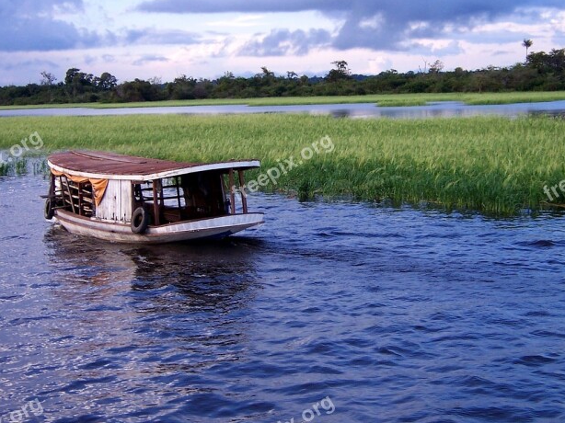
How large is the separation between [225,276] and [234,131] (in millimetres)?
26104

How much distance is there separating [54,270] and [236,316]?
16.9ft

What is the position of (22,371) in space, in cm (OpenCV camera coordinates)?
(-324, 199, 966)

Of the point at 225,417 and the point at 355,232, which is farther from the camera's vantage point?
the point at 355,232

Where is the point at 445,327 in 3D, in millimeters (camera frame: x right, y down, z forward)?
(2250, 1604, 10451)

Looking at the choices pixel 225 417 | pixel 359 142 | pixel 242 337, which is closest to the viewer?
pixel 225 417

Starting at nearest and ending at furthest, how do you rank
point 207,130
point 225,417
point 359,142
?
point 225,417 < point 359,142 < point 207,130

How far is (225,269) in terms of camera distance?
1438 cm

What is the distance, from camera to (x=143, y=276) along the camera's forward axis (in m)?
14.2

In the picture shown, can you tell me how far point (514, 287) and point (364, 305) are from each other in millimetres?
2542

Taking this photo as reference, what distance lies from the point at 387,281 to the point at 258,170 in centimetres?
1292

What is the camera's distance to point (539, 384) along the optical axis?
8527 mm

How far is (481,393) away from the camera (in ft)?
27.5

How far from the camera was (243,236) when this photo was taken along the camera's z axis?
17.1 metres

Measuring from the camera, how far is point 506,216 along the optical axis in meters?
17.8

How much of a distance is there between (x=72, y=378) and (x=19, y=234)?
10433mm

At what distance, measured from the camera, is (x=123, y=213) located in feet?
55.3

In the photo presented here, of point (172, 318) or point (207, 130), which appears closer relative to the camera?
point (172, 318)

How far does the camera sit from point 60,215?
19.1 metres

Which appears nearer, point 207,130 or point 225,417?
point 225,417

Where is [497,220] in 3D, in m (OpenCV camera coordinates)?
(4.96, 0.20, 17.44)

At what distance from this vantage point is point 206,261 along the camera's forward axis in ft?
49.8

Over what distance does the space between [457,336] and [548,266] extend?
3.95 meters
